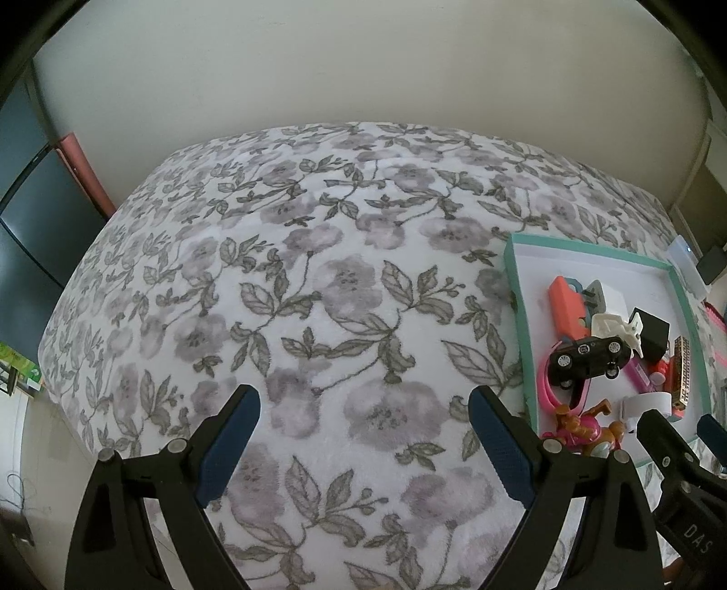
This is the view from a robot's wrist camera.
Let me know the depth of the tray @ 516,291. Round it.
Roughly 22 cm
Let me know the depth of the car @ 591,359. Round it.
Roughly 15 cm
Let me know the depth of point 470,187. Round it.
Roughly 32 cm
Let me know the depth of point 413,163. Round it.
Roughly 36 cm
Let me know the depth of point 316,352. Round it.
Roughly 24 cm
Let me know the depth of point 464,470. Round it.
Roughly 17 cm
